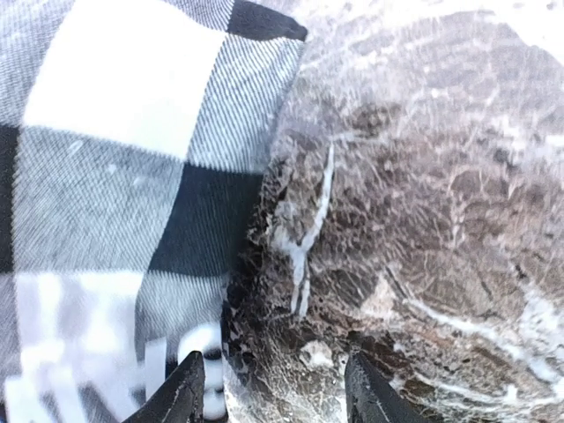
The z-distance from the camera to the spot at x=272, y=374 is 0.128 m.
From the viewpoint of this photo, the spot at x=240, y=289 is 0.150 m away.
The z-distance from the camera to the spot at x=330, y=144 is 0.116 m.
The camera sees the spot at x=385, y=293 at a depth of 0.094 m.
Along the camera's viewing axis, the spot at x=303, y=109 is 0.129 m out.
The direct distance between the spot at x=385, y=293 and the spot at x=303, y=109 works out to 0.084 m.
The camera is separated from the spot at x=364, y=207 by 0.103 m.
